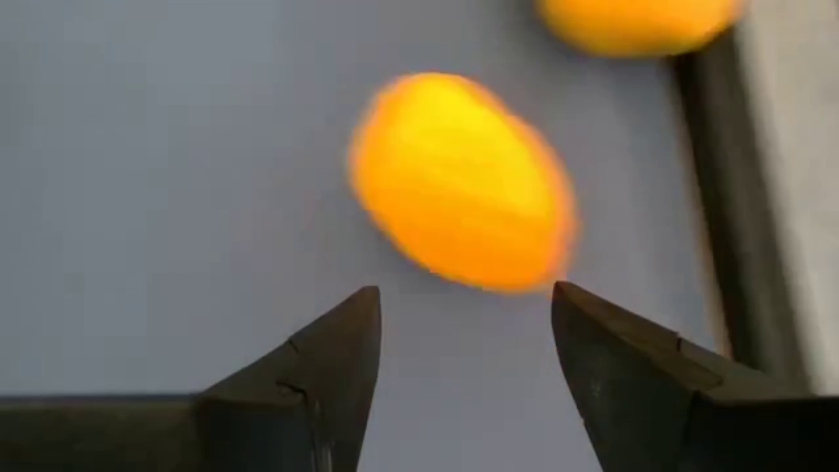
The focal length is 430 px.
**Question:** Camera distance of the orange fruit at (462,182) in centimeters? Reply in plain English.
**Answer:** The depth is 12.0 cm.

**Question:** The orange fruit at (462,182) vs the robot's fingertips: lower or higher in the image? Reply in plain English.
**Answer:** The orange fruit at (462,182) is higher in the image.

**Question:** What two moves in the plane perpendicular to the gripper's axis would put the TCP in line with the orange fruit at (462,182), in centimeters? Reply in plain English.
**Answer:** Move 0.1 cm to the right and 2.7 cm up.

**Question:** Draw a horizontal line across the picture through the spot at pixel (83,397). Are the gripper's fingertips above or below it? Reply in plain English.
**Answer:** In the picture, the gripper's fingertips are above the spot at pixel (83,397).

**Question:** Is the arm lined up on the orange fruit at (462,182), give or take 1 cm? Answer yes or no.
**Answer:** No.

